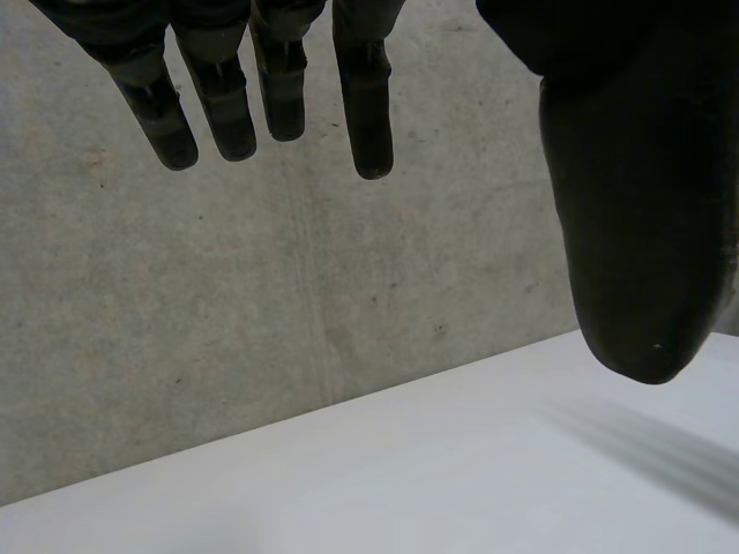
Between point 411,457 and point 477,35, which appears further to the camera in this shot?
point 477,35

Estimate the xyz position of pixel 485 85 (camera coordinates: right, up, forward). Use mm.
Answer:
(194, 330, 762)

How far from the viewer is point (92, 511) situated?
525 mm

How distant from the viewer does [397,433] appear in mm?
598

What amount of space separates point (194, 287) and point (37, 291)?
18.1cm

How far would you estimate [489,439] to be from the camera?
1.799ft

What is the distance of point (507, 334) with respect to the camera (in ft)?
2.75

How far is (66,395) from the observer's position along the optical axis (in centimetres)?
57.5

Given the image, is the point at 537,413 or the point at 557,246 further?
the point at 557,246

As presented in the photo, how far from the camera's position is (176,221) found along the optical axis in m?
0.60

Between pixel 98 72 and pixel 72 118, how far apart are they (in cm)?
6.5

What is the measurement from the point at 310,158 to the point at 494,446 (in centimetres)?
46.1

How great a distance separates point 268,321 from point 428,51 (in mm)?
492

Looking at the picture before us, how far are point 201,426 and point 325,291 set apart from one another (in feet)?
0.86

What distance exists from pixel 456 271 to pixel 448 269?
0.02m

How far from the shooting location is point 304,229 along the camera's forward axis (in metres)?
0.67

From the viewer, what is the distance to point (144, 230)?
59.0 centimetres

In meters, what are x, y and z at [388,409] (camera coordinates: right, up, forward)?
(0.027, -0.190, 0.671)

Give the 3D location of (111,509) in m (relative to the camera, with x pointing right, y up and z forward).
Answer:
(-0.303, -0.268, 0.525)

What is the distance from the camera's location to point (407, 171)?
725 mm
